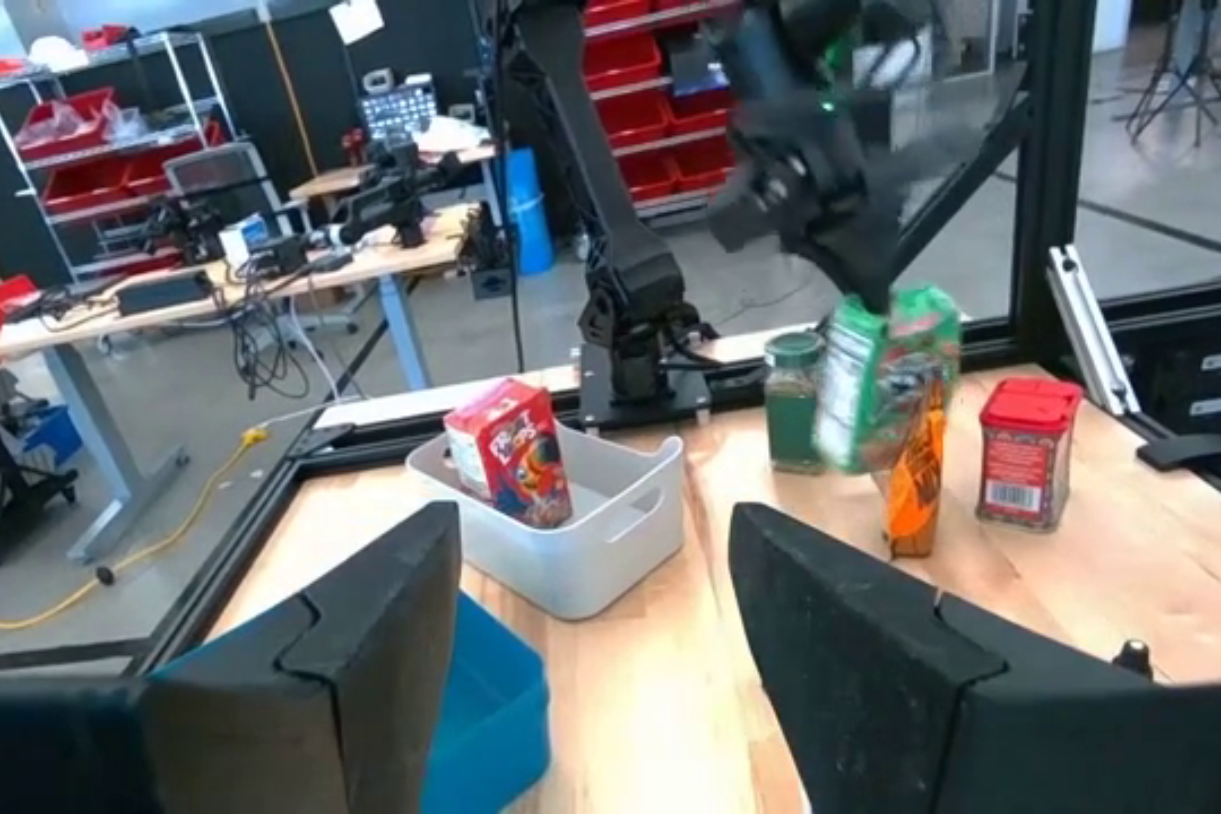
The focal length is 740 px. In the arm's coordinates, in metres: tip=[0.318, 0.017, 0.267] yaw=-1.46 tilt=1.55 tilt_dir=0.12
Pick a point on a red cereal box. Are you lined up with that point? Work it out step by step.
Red cereal box: pixel (498, 426)
Spot straight below the gripper: below the image
Error right in the image ~ -0.064 m
Error up in the image ~ 0.390 m
Image right, in the arm's axes = (cos(yaw), sin(yaw)) = (cos(-1.46), sin(-1.46)) = (0.111, -0.994)
Image up, in the arm's axes = (-sin(yaw), cos(yaw)) = (0.994, 0.111)
Move = error right * image right + error up * image up = -0.064 * (0.111, -0.994) + 0.390 * (0.994, 0.111) = (0.381, 0.107) m
Goal = tip + move = (0.318, 0.017) + (0.381, 0.107) = (0.699, 0.124) m
Length of the move = sqrt(0.381**2 + 0.107**2) = 0.396 m
Lined up (within 0.02 m)? 0.396 >= 0.02, so no
